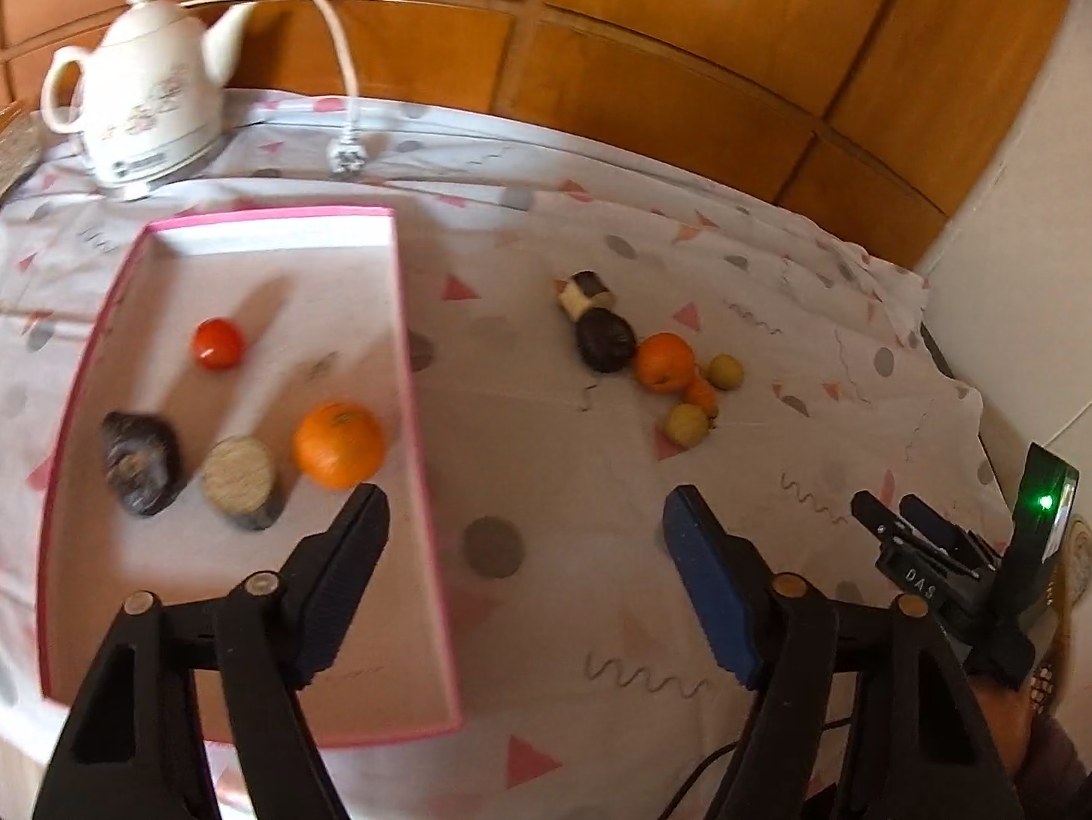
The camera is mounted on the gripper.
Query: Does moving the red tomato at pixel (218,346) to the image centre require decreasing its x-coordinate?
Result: no
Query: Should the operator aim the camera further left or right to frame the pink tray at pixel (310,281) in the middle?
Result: left
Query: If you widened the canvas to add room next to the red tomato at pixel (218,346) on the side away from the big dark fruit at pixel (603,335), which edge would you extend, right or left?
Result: left
